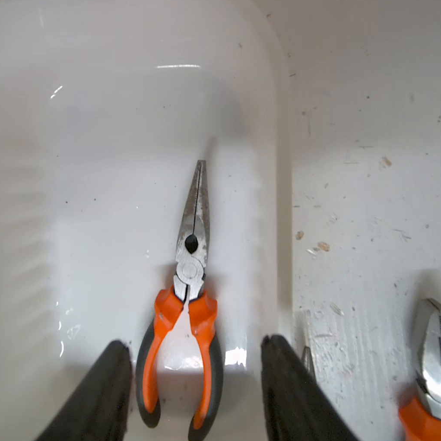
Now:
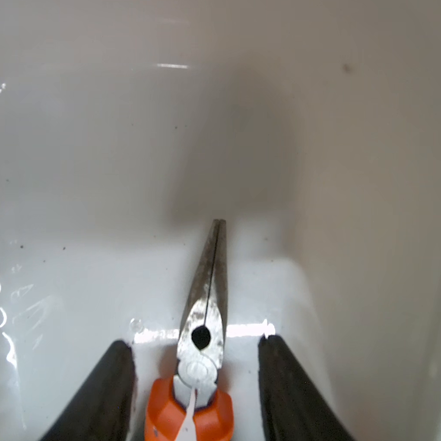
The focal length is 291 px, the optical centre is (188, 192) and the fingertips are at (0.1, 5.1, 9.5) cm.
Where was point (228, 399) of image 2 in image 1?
[215, 301]
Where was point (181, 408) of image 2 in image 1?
[179, 300]
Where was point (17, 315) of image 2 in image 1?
[64, 255]
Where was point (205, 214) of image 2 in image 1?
[188, 162]
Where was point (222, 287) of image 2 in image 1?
[205, 205]
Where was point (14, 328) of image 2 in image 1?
[62, 265]
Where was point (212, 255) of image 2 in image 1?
[197, 183]
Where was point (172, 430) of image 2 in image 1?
[173, 315]
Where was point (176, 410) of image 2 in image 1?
[176, 302]
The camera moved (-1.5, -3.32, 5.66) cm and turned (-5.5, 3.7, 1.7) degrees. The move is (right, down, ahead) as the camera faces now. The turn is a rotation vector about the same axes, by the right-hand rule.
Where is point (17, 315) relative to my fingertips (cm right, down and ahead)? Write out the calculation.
Same point in image 1: (64, 255)
Lens distortion: small
With the camera's turn undone = (64, 255) rotated by (5.5, -3.7, -1.7) degrees = (45, 232)
Shift in y = 232 - 315 = -83 px
Pixels from centre = 232 - 192 = 40 px
Depth = (focal length * move down - pixels from centre * move ahead) / shift = (291 * (-3.32) - 40 * 5.66) / (-83) = (-966.12 - 226.4) / (-83) = -1192.52 / (-83) = 14.4 cm
Right of the camera: about -8.5 cm
Down from the camera: about 5.7 cm
From the fingertips = (right, down, depth) - fingertips = (-8.5, 5.7, 14.4) - (0.1, 5.1, 9.5) = (-8.6, 0.6, 4.9) cm
Would closing now pinch that exact spot? no
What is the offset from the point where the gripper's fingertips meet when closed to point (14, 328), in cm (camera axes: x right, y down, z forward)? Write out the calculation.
Same point in image 1: (62, 265)
Lens distortion: small
With the camera's turn undone = (62, 265) rotated by (5.5, -3.7, -1.7) degrees = (44, 242)
Shift in y = 242 - 328 = -86 px
Pixels from centre = 242 - 192 = 50 px
Depth = (focal length * move down - pixels from centre * move ahead) / shift = (291 * (-3.32) - 50 * 5.66) / (-86) = (-966.12 - 283) / (-86) = -1249.12 / (-86) = 14.5 cm
Right of the camera: about -8.7 cm
Down from the camera: about 6.3 cm
From the fingertips = (right, down, depth) - fingertips = (-8.7, 6.3, 14.5) - (0.1, 5.1, 9.5) = (-8.8, 1.2, 5.0) cm
Would closing now pinch that exact spot? no
